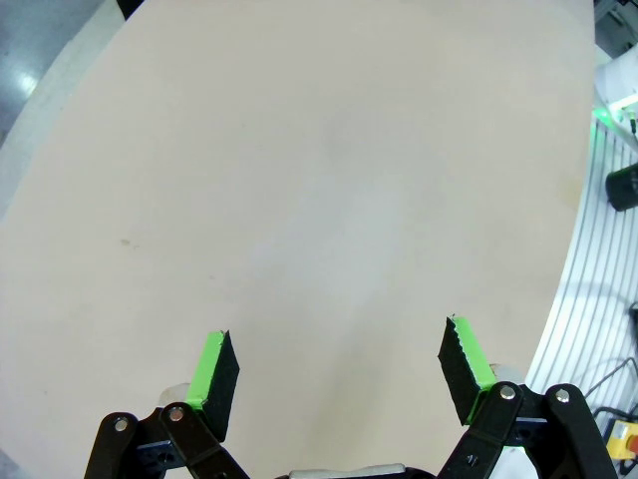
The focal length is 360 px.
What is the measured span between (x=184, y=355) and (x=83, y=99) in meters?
0.32

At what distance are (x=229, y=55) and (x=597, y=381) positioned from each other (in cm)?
77.9

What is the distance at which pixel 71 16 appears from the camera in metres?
1.22

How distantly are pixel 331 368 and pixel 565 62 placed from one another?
0.54 meters

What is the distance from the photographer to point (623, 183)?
1.657ft

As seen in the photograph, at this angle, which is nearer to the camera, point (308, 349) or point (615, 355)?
point (308, 349)

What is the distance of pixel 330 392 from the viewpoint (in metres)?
0.32

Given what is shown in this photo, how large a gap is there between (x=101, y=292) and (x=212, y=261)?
0.406 feet

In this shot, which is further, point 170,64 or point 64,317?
point 170,64

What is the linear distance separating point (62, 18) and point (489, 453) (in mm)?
2103

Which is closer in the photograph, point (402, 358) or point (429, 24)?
point (402, 358)

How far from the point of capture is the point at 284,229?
0.34 meters

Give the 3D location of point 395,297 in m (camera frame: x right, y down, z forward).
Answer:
(0.073, 0.051, 0.337)

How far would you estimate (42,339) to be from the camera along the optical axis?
301 mm

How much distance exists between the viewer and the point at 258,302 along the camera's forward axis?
32.7 centimetres

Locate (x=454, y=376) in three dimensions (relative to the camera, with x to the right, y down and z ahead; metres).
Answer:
(0.048, 0.046, 0.116)

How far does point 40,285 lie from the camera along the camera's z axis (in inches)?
12.14

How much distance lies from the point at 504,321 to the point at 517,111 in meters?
0.26

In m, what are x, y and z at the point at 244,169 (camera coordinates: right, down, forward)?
(-0.072, -0.074, 0.343)

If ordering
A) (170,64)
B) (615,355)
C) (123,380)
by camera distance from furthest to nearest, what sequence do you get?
(615,355), (170,64), (123,380)

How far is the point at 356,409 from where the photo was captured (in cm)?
31.9

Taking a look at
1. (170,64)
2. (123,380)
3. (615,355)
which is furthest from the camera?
(615,355)

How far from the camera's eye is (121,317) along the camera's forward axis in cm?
31.3
